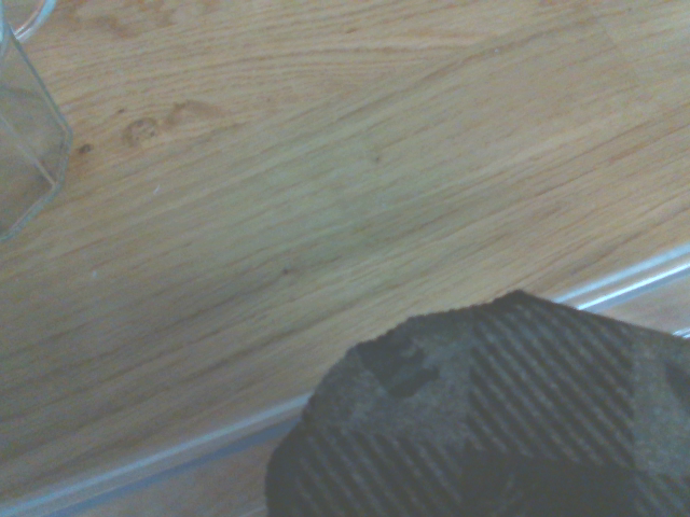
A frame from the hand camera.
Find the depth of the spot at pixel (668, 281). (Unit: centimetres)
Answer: It's about 21.0 cm away.
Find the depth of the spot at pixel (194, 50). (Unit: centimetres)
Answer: It's about 24.0 cm away.
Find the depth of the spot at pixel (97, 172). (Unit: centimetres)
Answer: It's about 22.0 cm away.
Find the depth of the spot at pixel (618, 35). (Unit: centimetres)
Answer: It's about 24.7 cm away.
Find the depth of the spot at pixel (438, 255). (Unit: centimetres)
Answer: It's about 21.2 cm away.
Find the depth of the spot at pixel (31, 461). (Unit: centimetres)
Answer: It's about 18.4 cm away.
